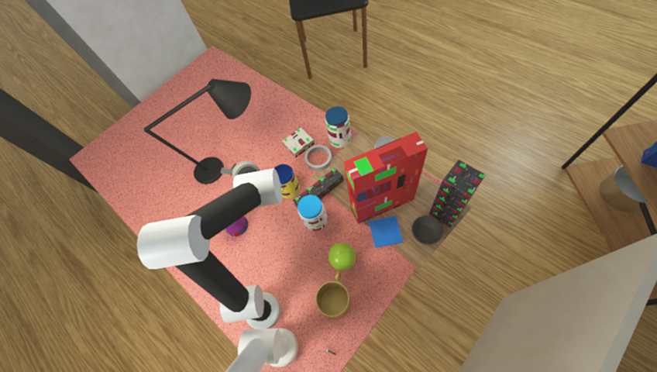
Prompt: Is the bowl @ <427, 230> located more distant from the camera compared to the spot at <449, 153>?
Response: No

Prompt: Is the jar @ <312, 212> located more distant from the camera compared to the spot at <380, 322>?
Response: No

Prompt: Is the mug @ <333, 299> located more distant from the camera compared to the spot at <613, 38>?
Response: No

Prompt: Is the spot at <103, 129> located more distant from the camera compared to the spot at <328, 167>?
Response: Yes

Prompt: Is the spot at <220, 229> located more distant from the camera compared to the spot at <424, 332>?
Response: No

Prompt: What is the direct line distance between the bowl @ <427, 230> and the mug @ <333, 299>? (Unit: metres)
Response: 0.34 m

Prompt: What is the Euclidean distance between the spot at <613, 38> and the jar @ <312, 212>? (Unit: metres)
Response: 2.37 m

